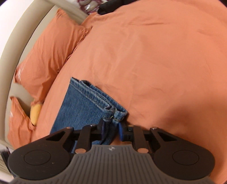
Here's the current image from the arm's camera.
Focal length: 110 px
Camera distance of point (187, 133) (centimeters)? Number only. 8.7
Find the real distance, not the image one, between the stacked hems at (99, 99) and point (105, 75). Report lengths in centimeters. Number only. 7.8
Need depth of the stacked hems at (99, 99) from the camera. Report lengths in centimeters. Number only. 15.9
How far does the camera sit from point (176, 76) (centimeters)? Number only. 12.0
